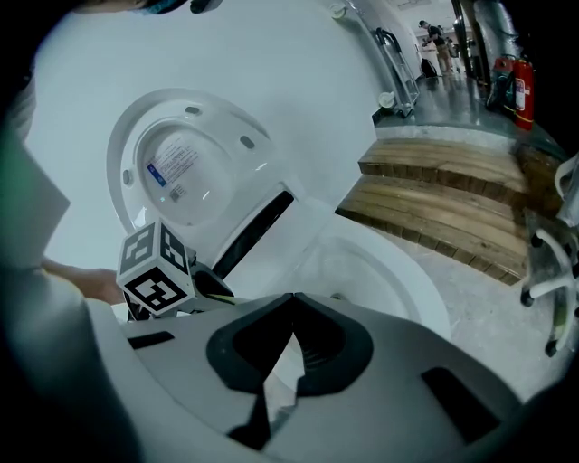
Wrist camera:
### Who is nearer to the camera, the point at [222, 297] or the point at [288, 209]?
the point at [222, 297]

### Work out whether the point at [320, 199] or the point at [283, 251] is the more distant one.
the point at [320, 199]

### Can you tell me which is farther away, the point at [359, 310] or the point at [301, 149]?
the point at [301, 149]

